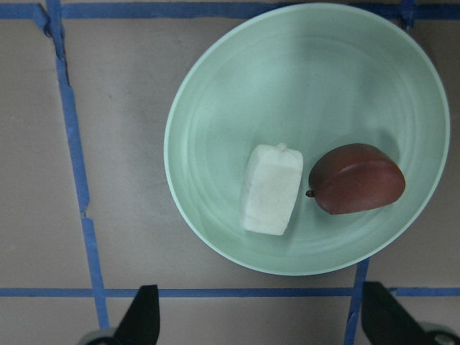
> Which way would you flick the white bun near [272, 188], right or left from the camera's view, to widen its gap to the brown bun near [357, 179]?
left
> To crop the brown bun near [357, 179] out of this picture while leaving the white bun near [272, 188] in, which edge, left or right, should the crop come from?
right
